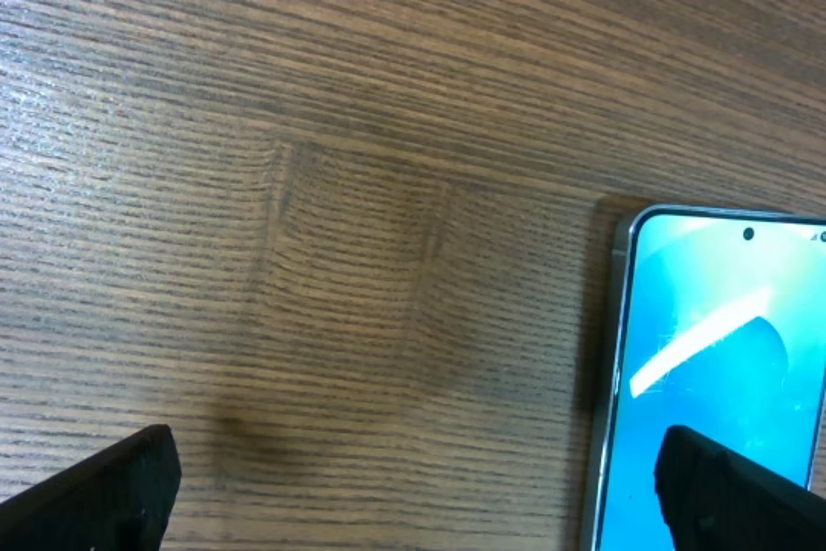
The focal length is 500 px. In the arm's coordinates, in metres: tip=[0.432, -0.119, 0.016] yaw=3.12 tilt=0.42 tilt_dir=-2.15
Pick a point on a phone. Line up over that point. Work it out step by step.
Phone: at (730, 276)
Spot straight below the gripper: (393, 403)
Offset right in the picture ≈ 0.089 m
Offset up in the picture ≈ 0.031 m
Picture right, in the arm's axes = (cos(yaw), sin(yaw)) = (cos(3.12), sin(3.12)) = (-1.000, 0.022)
Picture up, in the arm's axes = (-sin(yaw), cos(yaw)) = (-0.022, -1.000)
Move = offset right × picture right + offset up × picture up = 0.089 × (-1.000, 0.022) + 0.031 × (-0.022, -1.000) = (-0.090, -0.029) m
New position = tip + move = (0.432, -0.119) + (-0.090, -0.029) = (0.342, -0.148) m
Length of the move = √((-0.090)² + (-0.029)²) = 0.095 m
Already lined up (within 0.02 m)? 0.095 ≥ 0.02, so no
